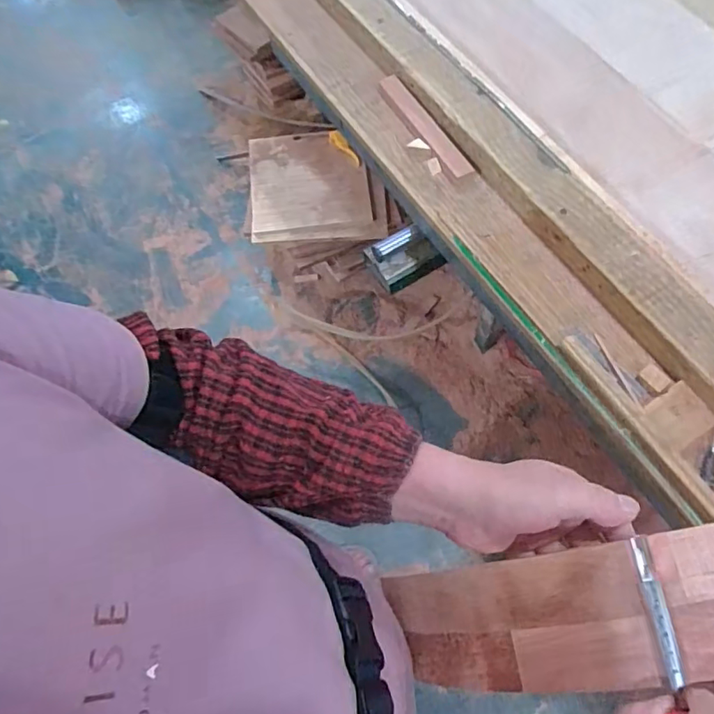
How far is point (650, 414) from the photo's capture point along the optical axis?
1.973 ft

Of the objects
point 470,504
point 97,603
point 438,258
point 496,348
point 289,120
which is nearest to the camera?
point 97,603

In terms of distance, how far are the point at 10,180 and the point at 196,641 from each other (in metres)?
2.00

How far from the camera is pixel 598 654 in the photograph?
337 millimetres

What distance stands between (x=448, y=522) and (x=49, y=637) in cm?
24.4

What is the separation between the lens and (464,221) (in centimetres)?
76.1

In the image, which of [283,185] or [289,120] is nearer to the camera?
[283,185]

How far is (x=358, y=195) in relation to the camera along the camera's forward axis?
149.9cm

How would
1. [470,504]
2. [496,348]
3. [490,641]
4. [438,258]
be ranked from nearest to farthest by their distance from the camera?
[470,504], [490,641], [438,258], [496,348]

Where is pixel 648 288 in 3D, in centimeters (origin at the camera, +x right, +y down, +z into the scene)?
(36.4, -8.5, 64.3)

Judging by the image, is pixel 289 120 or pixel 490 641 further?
pixel 289 120

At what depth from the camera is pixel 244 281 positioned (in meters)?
1.67

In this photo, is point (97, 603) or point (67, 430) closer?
point (97, 603)

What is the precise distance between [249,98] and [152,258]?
0.68 meters

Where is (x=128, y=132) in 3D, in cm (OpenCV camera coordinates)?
(-77.9, -77.5, 197.0)

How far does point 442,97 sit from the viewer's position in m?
0.81

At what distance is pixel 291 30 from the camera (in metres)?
0.95

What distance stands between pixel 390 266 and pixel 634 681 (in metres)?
0.66

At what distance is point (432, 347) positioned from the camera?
60.38 inches

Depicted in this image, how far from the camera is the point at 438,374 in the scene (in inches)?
60.19

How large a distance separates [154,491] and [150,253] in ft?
5.16

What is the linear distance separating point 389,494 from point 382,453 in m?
0.03

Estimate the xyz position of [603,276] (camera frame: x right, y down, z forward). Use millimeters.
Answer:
(315, -102, 663)
